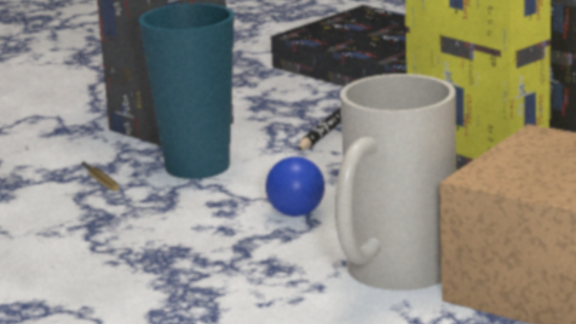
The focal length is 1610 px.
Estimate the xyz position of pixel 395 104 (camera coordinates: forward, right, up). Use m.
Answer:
(0.979, 0.066, 0.035)

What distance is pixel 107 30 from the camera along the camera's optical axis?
1197mm

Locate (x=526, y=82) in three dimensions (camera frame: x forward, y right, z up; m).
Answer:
(1.005, 0.150, 0.050)

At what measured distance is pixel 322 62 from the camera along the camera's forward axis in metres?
1.311

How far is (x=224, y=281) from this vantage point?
977 millimetres

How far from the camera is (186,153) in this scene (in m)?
1.125

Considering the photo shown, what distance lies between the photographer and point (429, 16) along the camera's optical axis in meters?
1.031

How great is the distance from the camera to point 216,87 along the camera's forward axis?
3.638ft

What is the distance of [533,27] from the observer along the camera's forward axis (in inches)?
39.24

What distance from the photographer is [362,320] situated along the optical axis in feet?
3.021

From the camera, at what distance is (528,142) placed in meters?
0.960
